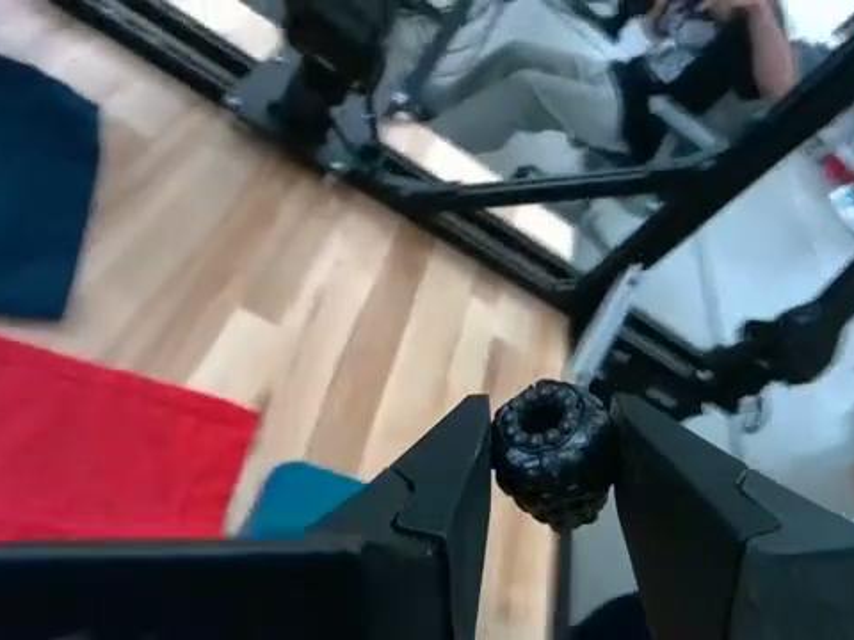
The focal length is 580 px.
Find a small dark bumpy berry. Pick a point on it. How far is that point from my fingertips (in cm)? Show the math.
Where the fingertips would meet: pixel (560, 425), depth ≈ 11.0 cm
Small dark bumpy berry: pixel (552, 429), depth ≈ 10.2 cm
Forward = object depth − fingertip depth = 10.2 − 11.0 = -0.8 cm
Right of the fingertips ≈ -0.2 cm
Down from the fingertips ≈ -0.1 cm
Straight-line distance = √(forward² + right² + down²) = √((-0.8)² + (-0.2)² + (-0.1)²) = 0.8 cm
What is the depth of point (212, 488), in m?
0.36
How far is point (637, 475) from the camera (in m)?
0.09
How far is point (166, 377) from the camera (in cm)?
38.3
